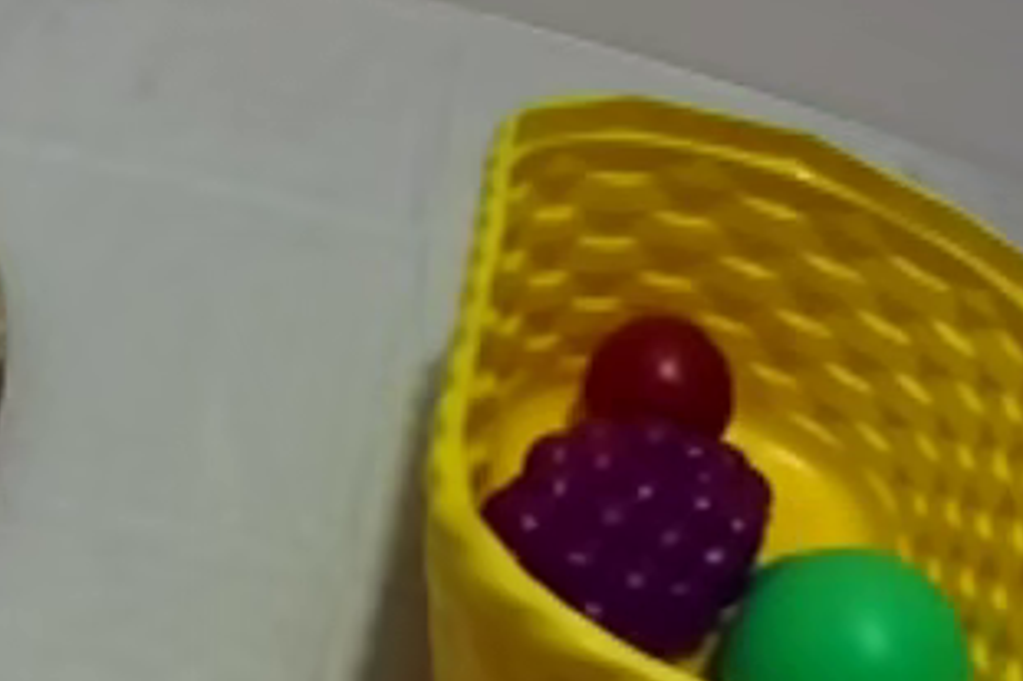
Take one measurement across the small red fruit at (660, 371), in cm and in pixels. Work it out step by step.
True size ≈ 4.4 cm
Opposite edges: (588, 361), (732, 381)
Size in the image = √((732 - 588)² + (381 - 361)²) = 145 px
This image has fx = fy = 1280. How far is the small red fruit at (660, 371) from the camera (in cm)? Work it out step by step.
Distance = focal length × true size / size in the image = 1280 × 4.4 / 145 = 38.8 cm
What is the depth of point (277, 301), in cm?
42.4
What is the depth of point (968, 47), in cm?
61.2
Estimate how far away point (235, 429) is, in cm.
37.9
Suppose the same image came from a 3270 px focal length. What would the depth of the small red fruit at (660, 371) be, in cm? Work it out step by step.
Distance = focal length × true size / size in the image = 3270 × 4.4 / 145 = 99.2 cm
